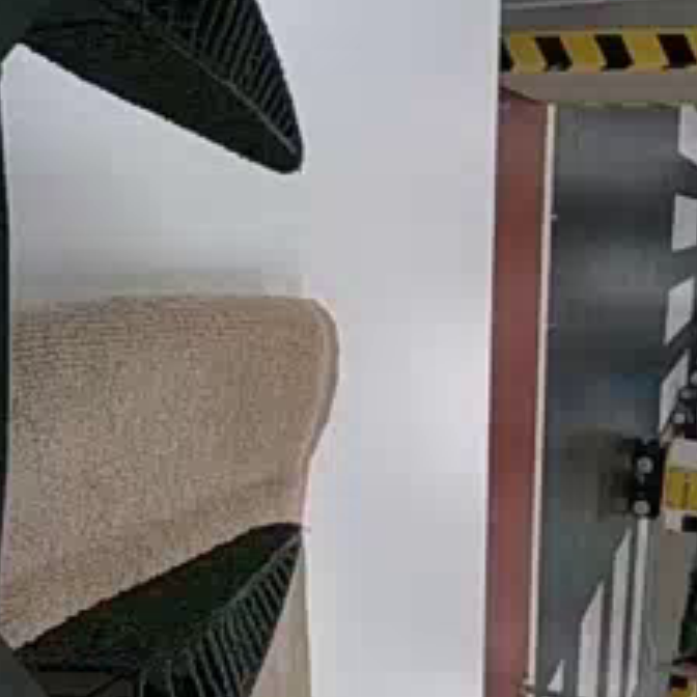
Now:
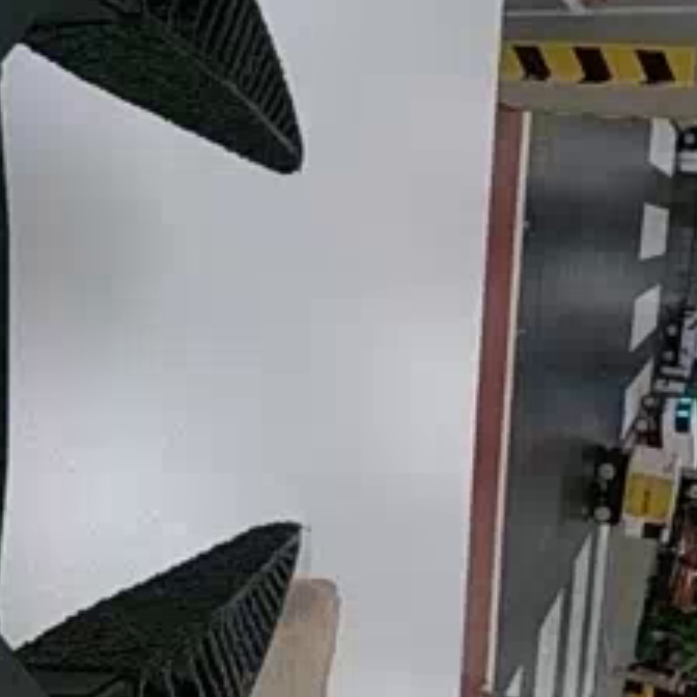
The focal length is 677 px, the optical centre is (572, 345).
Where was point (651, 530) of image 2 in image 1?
[691, 523]
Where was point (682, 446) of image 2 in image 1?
out of view
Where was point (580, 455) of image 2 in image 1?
[616, 450]
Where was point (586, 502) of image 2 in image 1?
[625, 497]
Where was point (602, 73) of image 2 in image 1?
[623, 60]
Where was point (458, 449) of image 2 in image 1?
[473, 424]
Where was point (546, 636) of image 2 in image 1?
[587, 630]
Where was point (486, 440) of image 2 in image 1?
[521, 434]
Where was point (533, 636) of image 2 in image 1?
[574, 630]
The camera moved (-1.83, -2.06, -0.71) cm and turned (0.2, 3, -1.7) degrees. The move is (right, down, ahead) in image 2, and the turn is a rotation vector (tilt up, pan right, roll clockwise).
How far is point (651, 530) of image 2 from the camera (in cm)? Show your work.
Same point in image 1: (691, 523)
Lens distortion: small
With the camera's turn undone = (691, 523) rotated by (-0.2, -3, 1.7) degrees = (650, 527)
Parallax in y = 527 − 530 = -3 px, too small to triangulate
Estimated depth ≈ 553.7 cm
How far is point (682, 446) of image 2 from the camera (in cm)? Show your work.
Same point in image 1: out of view, so can't triangulate
Estimated depth ≈ 713.7 cm
